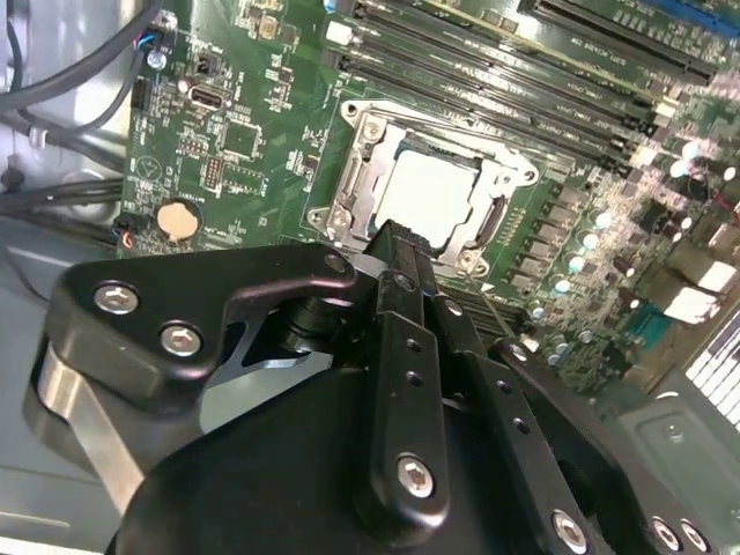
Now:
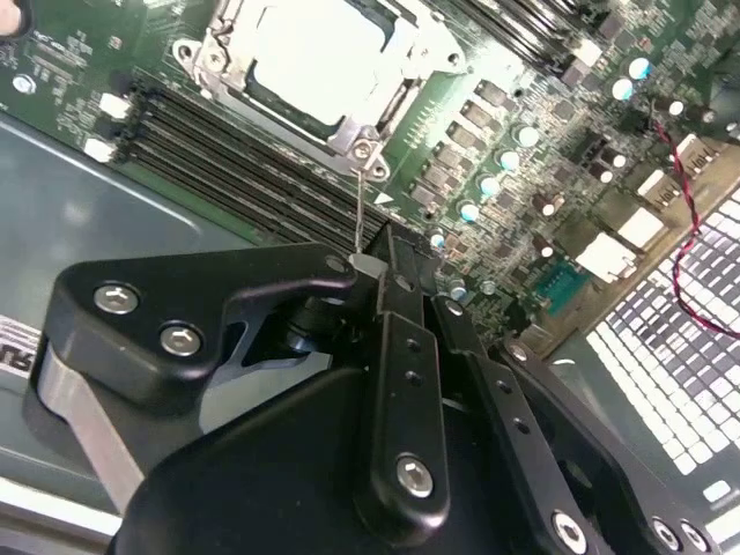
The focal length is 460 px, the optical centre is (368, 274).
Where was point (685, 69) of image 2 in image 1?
[730, 137]
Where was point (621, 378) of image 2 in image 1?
[728, 411]
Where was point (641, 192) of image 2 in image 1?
[711, 244]
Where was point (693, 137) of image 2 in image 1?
out of view
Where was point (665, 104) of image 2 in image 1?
[718, 168]
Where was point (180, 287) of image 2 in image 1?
on the gripper
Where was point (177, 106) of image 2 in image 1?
hidden
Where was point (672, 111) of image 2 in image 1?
[726, 177]
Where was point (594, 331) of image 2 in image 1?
[692, 366]
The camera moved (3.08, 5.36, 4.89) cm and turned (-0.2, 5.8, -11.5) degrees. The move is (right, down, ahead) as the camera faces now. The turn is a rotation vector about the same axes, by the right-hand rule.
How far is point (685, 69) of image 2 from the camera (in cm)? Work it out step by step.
Same point in image 1: (730, 137)
Lens distortion: small
Without the rotation = (730, 137) rotated by (0.2, -5.8, 11.5) degrees = (679, 210)
Shift in y = 210 - 69 = 141 px
Pixels from centre = 210 - 274 = -64 px
Depth = (focal length * move down - pixels from centre * move ahead) / shift = (460 * 5.36 - (-64) * 4.89) / 141 = (2465.6 - (-312.96)) / 141 = 2778.56 / 141 = 19.7 cm
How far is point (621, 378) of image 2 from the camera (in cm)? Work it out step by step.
Same point in image 1: (728, 411)
Lens distortion: small
Without the rotation = (728, 411) rotated by (0.2, -5.8, 11.5) degrees = (627, 460)
Shift in y = 460 - 378 = 82 px
Pixels from centre = 460 - 274 = 186 px
Depth = (focal length * move down - pixels from centre * move ahead) / shift = (460 * 5.36 - 186 * 4.89) / 82 = (2465.6 - 909.54) / 82 = 1556.06 / 82 = 19.0 cm
